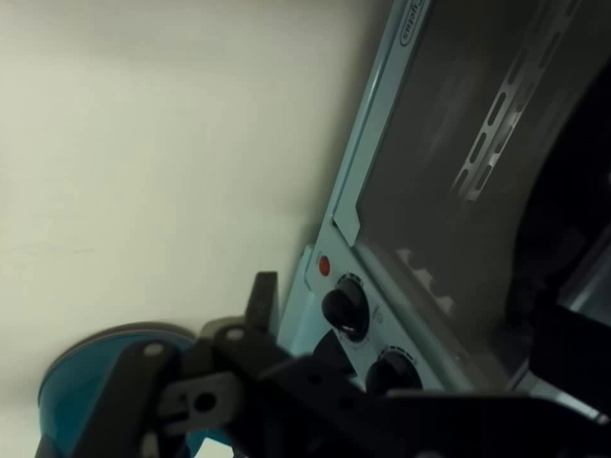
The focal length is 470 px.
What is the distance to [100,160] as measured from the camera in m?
0.254

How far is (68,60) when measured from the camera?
220 millimetres

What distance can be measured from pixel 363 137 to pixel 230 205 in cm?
9.8

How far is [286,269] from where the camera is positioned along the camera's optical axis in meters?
0.356

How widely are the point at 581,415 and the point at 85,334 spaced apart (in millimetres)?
317

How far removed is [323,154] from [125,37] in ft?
0.442

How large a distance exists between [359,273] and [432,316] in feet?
0.169

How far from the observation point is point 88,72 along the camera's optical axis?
0.226 m

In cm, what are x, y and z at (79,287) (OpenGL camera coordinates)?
(-14.3, -3.7, -29.8)

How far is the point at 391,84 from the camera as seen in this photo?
0.784 feet

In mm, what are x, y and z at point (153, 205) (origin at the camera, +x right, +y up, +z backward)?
(-91, 14, -283)

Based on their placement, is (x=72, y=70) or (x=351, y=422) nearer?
(x=351, y=422)

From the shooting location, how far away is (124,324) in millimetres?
331

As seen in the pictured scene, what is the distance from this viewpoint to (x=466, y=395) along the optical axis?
0.097 meters

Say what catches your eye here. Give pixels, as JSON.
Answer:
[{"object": "toaster oven", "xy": [429, 210]}]

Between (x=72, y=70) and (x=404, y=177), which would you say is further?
(x=404, y=177)

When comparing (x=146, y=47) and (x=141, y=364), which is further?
(x=146, y=47)

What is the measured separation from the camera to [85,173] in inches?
10.07
